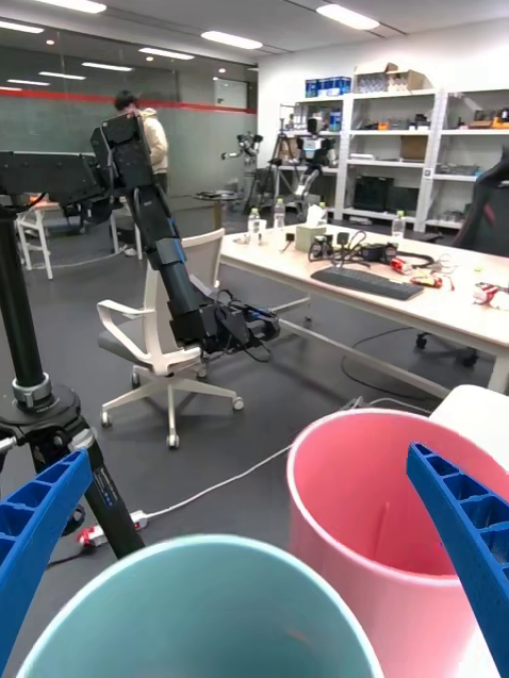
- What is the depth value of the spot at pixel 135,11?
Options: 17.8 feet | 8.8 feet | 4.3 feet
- 17.8 feet
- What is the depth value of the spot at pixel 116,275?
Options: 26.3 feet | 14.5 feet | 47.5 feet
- 14.5 feet
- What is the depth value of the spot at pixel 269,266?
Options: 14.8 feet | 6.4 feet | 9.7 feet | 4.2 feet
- 6.4 feet
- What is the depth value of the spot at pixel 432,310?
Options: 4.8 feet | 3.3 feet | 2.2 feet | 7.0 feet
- 4.8 feet
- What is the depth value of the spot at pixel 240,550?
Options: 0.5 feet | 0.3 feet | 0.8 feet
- 0.8 feet
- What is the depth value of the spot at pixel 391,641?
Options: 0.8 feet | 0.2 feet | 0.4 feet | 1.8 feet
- 0.8 feet
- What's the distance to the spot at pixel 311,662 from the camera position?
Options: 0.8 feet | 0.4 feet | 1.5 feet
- 0.8 feet
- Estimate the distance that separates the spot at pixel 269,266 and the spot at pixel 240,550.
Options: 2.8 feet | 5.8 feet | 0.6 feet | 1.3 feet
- 5.8 feet
